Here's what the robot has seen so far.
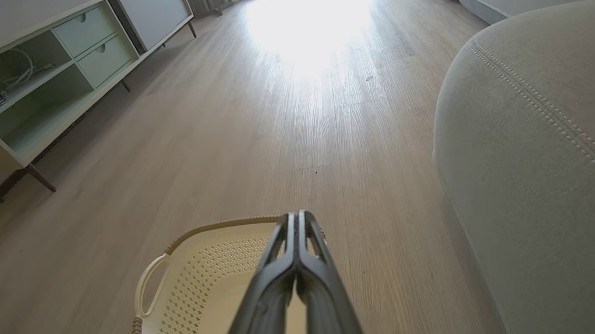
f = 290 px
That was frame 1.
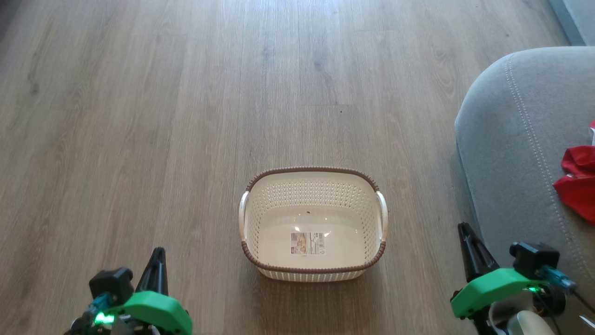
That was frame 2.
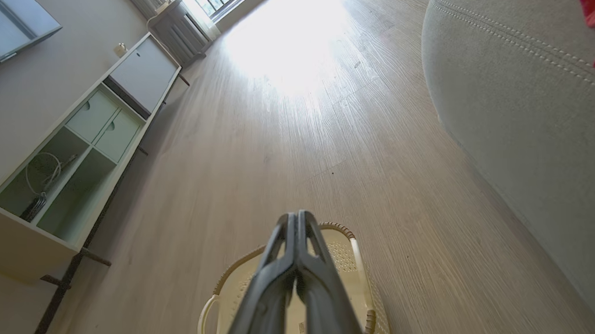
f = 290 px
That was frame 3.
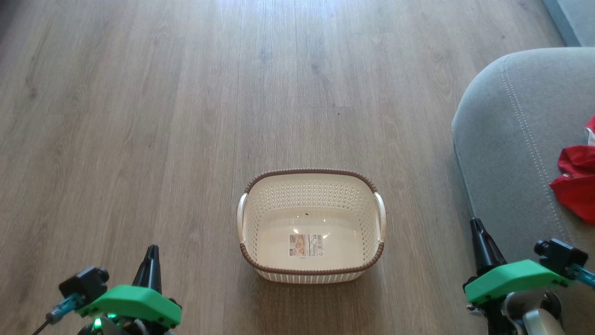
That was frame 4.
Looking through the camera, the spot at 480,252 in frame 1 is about 0.394m away.
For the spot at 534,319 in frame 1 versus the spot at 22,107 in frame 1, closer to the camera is the spot at 534,319 in frame 1.
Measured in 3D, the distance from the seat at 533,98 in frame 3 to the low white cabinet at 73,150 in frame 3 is 1.649m.
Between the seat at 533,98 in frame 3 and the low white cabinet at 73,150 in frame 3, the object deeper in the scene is the low white cabinet.
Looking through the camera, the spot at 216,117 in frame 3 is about 1.586m away.
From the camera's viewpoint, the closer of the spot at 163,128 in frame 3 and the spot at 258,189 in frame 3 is the spot at 258,189 in frame 3.
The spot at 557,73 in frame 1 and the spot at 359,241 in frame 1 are 0.420m apart.
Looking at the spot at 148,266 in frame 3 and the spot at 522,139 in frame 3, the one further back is the spot at 148,266 in frame 3.
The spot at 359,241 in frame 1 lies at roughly 0.591m from the camera.
